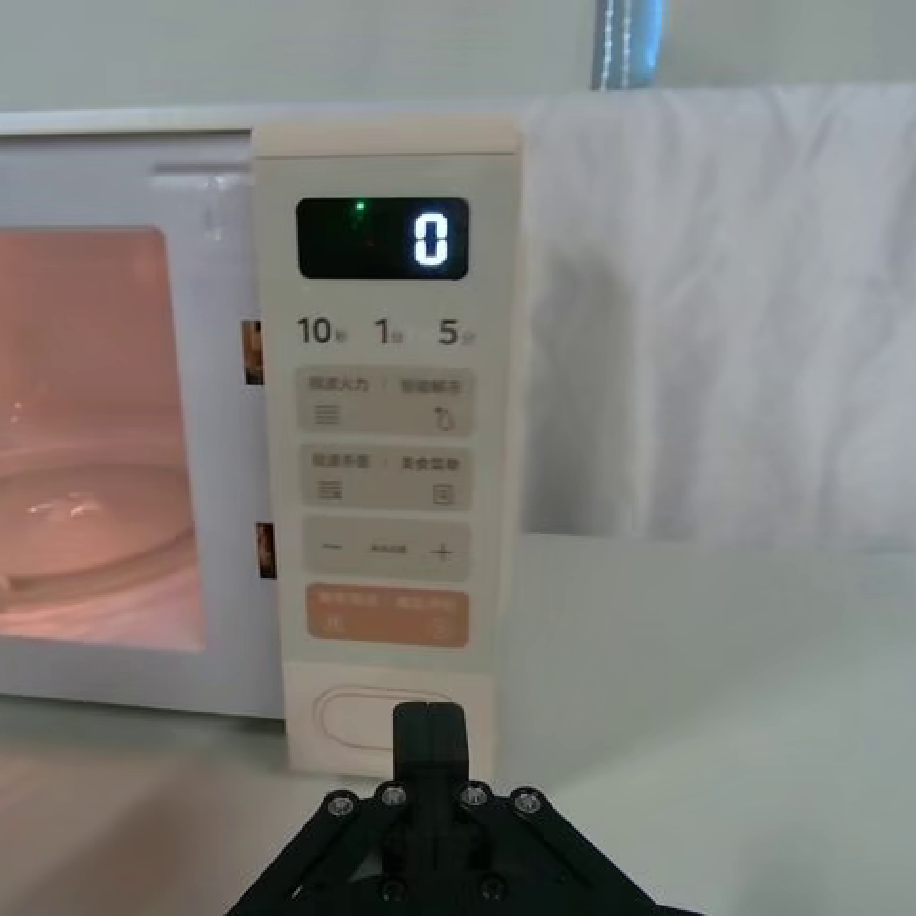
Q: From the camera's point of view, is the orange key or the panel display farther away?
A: The orange key
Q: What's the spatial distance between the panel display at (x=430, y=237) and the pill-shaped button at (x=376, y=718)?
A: About 7.1 inches
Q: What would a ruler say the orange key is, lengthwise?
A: About 2.3 inches
